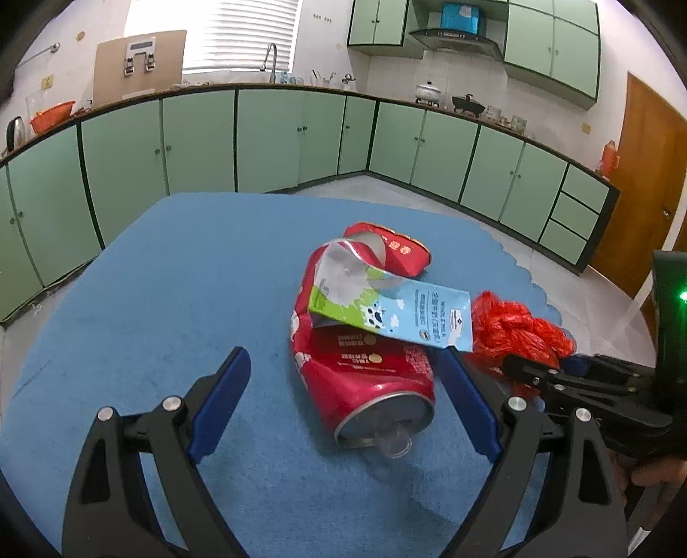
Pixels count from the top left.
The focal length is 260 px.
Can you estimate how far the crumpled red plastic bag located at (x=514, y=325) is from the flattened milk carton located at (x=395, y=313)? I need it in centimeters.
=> Somewhere around 9.8 centimeters.
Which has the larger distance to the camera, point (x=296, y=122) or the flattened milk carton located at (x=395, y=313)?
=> Farther: point (x=296, y=122)
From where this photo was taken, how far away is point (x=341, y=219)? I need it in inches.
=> 13.5 inches or so.
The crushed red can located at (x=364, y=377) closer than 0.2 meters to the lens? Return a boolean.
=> True
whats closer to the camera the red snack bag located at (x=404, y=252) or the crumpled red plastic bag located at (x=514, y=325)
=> That's the crumpled red plastic bag.
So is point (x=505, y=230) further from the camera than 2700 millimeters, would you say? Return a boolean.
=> False
